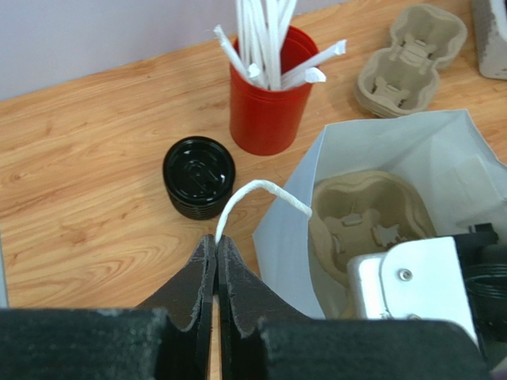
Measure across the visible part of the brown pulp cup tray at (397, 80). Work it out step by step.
Actual size ≈ 8.6 cm
Opposite edges: (387, 47), (438, 79)
Apparent size = sqrt((438 - 387)^2 + (79 - 47)^2) = 60 px
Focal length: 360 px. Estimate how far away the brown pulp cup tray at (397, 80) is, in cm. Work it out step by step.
Depth = focal length * actual size / apparent size = 360 * 8.6 / 60 = 51.6 cm
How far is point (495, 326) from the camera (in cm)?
19.4
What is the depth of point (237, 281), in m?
0.094
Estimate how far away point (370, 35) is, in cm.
61.7
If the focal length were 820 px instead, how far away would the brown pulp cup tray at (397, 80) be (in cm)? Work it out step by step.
Depth = focal length * actual size / apparent size = 820 * 8.6 / 60 = 117.5 cm
